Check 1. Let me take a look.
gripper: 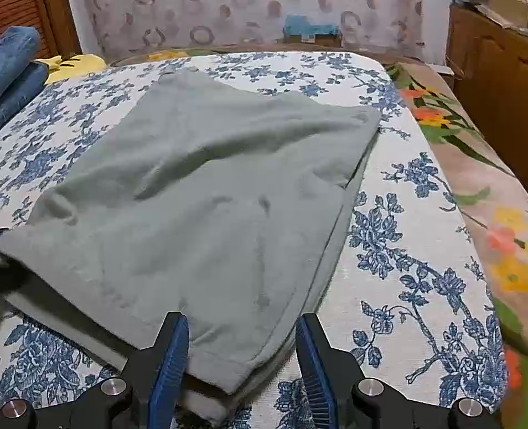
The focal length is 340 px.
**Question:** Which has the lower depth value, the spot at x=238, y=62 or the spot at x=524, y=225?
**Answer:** The spot at x=238, y=62

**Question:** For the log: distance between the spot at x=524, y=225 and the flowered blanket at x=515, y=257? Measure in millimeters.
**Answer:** About 107 millimetres

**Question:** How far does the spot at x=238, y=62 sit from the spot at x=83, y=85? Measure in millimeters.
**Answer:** About 232 millimetres

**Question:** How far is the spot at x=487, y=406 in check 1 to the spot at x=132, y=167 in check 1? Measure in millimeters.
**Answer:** About 253 millimetres

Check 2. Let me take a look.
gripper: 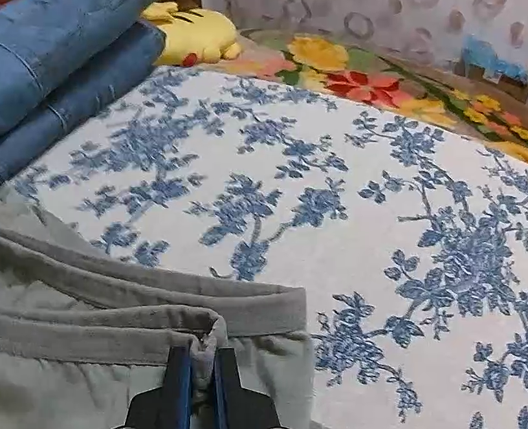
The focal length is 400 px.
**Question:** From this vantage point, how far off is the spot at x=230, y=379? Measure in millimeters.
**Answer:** About 97 millimetres

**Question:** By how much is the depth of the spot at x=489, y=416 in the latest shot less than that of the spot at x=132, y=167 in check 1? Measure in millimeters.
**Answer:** 95 millimetres

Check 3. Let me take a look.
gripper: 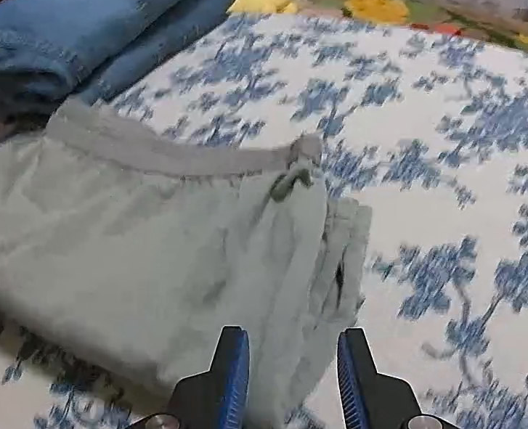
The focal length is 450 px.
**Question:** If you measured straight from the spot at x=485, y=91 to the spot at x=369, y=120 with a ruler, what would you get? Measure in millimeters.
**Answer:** About 102 millimetres

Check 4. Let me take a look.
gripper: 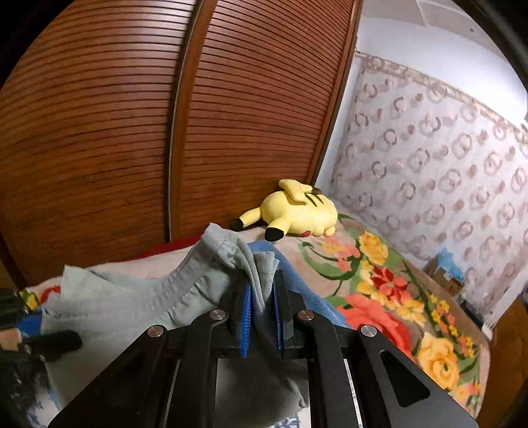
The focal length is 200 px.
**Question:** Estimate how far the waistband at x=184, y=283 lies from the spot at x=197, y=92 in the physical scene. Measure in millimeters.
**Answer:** About 619 millimetres

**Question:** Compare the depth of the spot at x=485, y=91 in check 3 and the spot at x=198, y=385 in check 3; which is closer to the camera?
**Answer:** The spot at x=198, y=385 in check 3

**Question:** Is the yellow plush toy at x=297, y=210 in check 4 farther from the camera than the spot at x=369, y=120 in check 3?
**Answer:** Yes

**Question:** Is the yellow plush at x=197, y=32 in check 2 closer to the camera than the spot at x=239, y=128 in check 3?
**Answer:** No

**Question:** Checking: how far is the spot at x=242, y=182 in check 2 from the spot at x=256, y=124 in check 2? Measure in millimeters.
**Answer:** About 71 millimetres

